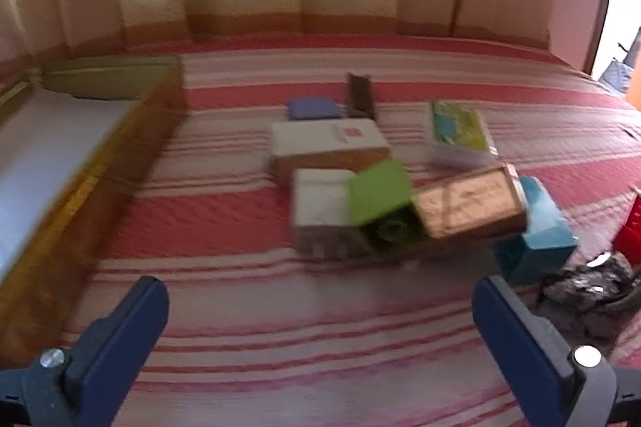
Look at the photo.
Q: Would the card pack appear on the left or right if this photo were shown mirrored?
A) left B) right
A: A)
Q: Panning which way, right or left, would be sensible if you want the card pack centred in the shot?
A) right B) left
A: A)
Q: Stretching a string straight from the camera to each, which of the card pack or the green block at (381, 194) needs more string?
A) the green block B) the card pack
A: B)
Q: Which half of the photo could you skip when looking for the part of the copper box at (468, 201), left or right?
A) left B) right
A: A)
Q: If something struck the copper box at (468, 201) on its right as seen in the photo, would the copper box at (468, 201) move toward the edge or the middle of the frame?
A) the middle B) the edge
A: A)
